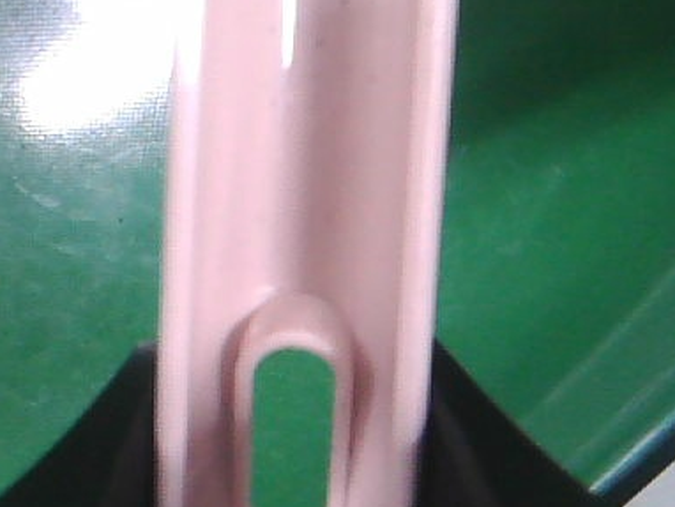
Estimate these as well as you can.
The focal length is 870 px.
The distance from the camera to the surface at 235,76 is 11.3 cm.
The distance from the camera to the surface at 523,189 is 19.3 cm.
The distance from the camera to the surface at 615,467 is 22.7 cm.
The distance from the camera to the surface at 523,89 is 18.2 cm.
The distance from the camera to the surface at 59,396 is 22.9 cm.
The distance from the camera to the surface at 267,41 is 11.5 cm.
